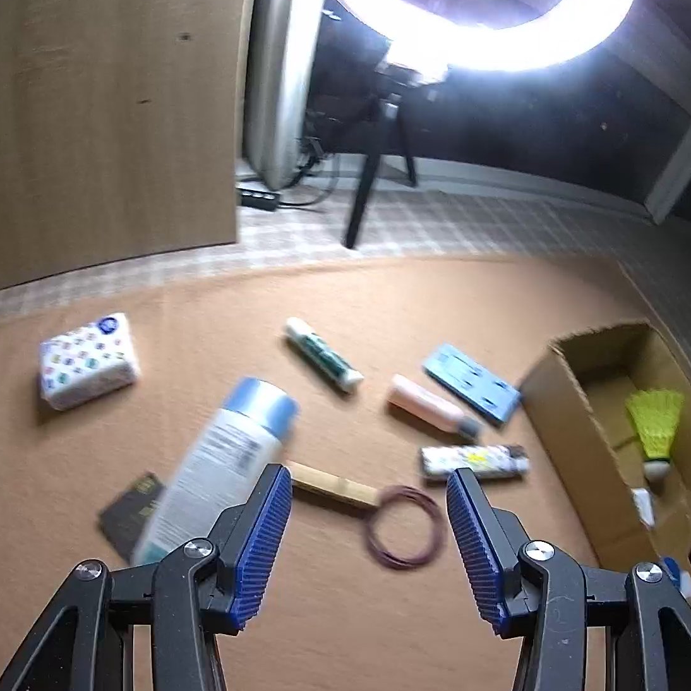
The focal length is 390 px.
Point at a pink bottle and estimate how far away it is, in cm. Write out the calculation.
Pixel: (430, 412)
Opposite edges: (389, 387), (479, 434)
Apparent size = √((479 - 389)² + (434 - 387)²) = 102 px
True size ≈ 7.2 cm
Depth = focal length · true size / apparent size = 390 · 7.2 / 102 = 27.5 cm
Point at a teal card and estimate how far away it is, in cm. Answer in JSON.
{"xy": [471, 383], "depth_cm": 29.8}
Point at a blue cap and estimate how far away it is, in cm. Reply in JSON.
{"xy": [261, 406], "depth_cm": 22.7}
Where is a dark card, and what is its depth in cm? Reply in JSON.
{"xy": [131, 512], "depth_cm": 19.5}
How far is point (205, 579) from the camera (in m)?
0.07
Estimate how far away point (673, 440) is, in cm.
29.8
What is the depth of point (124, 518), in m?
0.19
